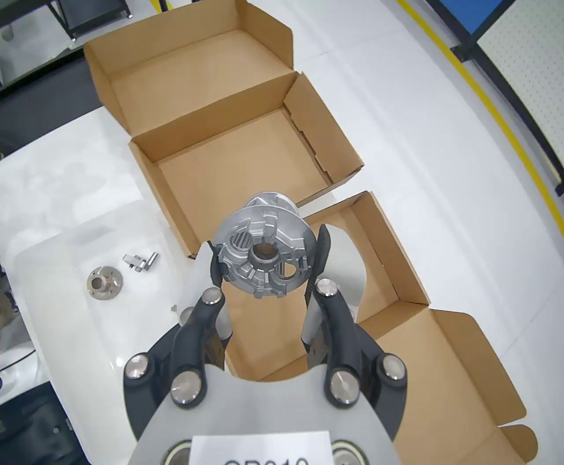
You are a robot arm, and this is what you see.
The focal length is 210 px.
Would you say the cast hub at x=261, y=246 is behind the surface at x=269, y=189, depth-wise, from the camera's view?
no

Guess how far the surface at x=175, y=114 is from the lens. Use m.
0.346 m

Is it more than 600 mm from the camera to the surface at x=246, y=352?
no

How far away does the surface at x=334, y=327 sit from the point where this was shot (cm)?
7.2 cm

